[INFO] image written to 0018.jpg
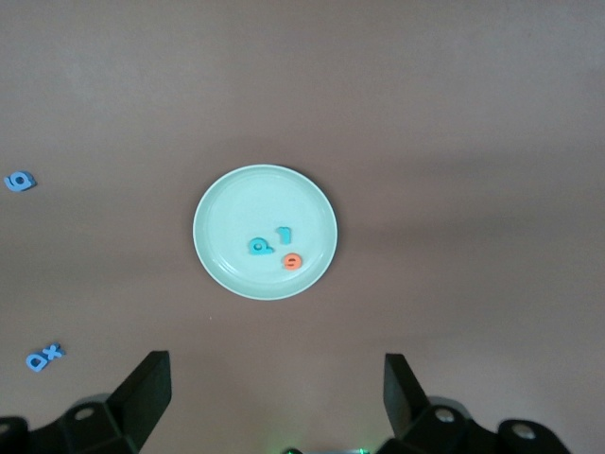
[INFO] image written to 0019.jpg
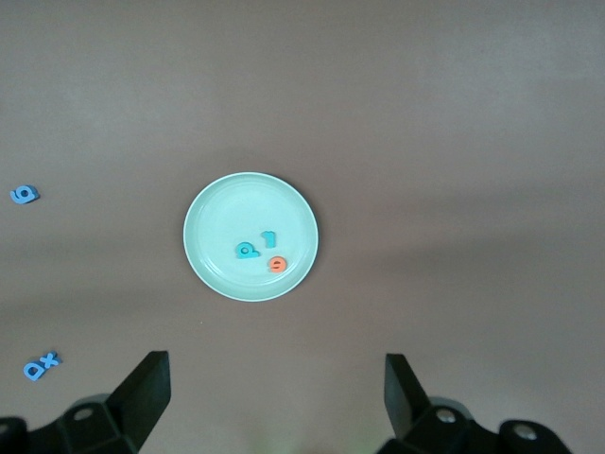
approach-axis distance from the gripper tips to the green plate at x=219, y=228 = 40 cm
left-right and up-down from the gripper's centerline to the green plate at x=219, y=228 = 11 cm to the left, then 1 cm up
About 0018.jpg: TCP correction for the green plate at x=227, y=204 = 9 cm to the left, then 5 cm up
